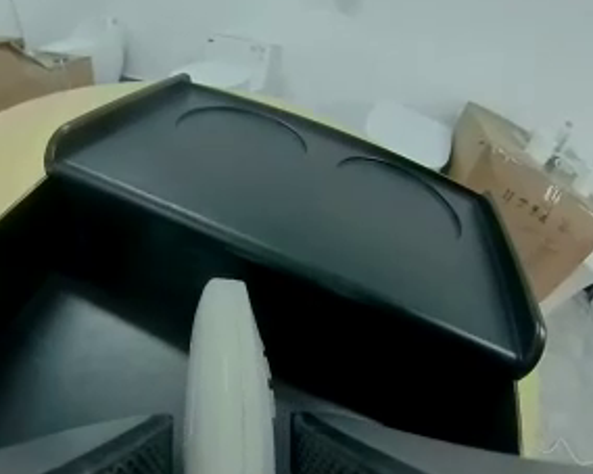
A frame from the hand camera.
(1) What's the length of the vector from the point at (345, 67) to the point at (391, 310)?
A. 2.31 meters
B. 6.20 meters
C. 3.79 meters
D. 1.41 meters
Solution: A
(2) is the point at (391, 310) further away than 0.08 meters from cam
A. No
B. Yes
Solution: B
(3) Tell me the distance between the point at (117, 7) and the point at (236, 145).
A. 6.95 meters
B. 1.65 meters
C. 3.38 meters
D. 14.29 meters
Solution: C
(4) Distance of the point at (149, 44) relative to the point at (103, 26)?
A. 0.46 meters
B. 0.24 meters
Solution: A
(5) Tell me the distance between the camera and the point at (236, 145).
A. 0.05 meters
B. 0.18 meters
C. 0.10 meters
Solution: B
